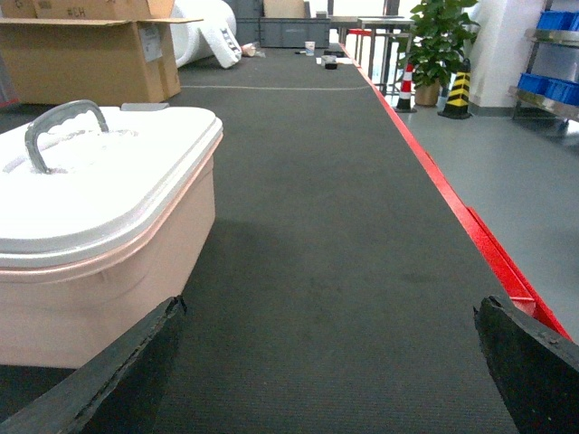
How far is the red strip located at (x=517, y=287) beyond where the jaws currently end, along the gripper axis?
About 268 millimetres.
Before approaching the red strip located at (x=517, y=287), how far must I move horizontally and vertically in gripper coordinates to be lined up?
The gripper should go 258 millimetres right and 214 millimetres down.
